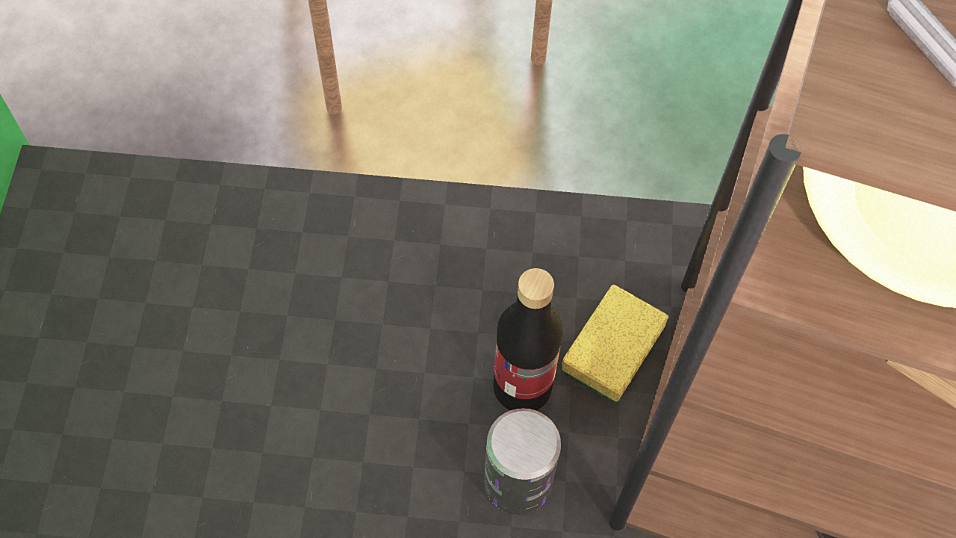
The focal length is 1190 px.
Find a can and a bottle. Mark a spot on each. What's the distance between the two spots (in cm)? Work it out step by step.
Can: pixel (520, 460), depth ≈ 104.8 cm
Bottle: pixel (528, 344), depth ≈ 106.1 cm
Offset across the image ≈ 10.1 cm
Depth offset = 106.1 - 104.8 = 1.3 cm
Total distance = sqrt(offset across the image^2 + depth offset^2) = sqrt(10.1^2 + 1.3^2) = 10.2 cm
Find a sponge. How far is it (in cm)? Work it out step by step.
Location: (614, 344)
Opposite edges: (586, 386), (641, 299)
Size in the image = sqrt((641 - 586)^2 + (386 - 299)^2) = 103 px
Real size ≈ 10.8 cm
Depth = focal length * real size / size in the image = 1190 * 10.8 / 103 = 124.8 cm
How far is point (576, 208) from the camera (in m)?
1.307
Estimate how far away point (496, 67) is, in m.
2.148
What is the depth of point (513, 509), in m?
1.129
